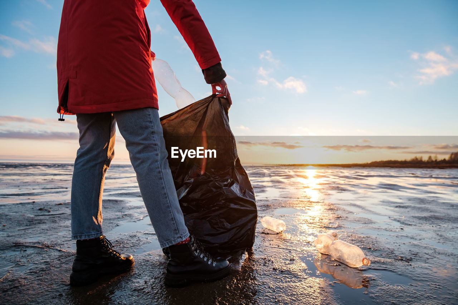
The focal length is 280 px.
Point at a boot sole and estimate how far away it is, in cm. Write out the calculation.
Location: (194, 278)
Endpoints: (164, 282), (228, 273)
Size in the image = √((228 − 164)² + (282 − 273)²) = 65 px
Physical size ≈ 26.2 cm
Depth = focal length × physical size / size in the image = 280 × 26.2 / 65 = 112.9 cm
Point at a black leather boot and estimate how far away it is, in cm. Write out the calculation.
Location: (193, 265)
Endpoints: (167, 264), (230, 267)
Size in the image = √((230 − 167)² + (267 − 264)²) = 63 px
Physical size ≈ 25.7 cm
Depth = focal length × physical size / size in the image = 280 × 25.7 / 63 = 114.2 cm
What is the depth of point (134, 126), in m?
1.118
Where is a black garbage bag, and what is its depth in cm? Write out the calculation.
Location: (212, 177)
Endpoints: (191, 104), (232, 254)
Size in the image = √((232 − 191)² + (254 − 104)²) = 156 px
Physical size ≈ 79.7 cm
Depth = focal length × physical size / size in the image = 280 × 79.7 / 156 = 143.1 cm
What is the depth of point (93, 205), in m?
1.234
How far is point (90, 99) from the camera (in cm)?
108.9
